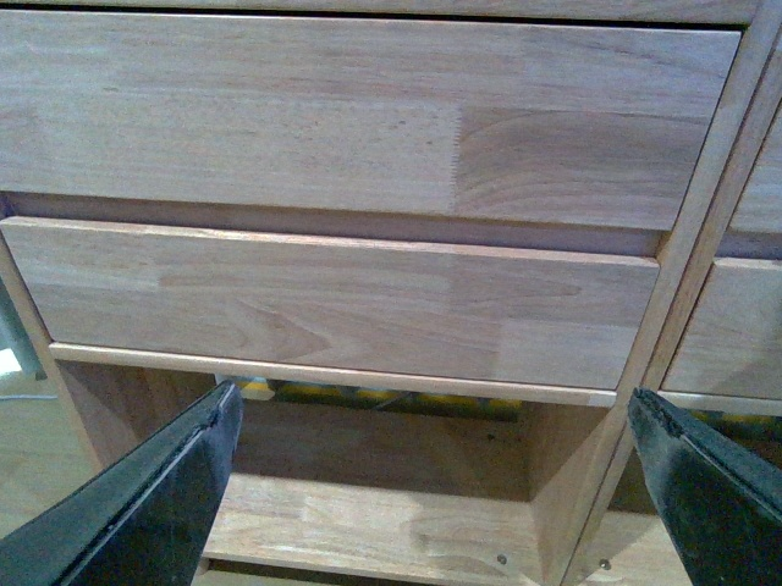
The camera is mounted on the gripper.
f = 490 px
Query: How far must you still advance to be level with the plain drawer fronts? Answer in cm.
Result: 29
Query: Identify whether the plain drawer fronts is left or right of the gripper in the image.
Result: left
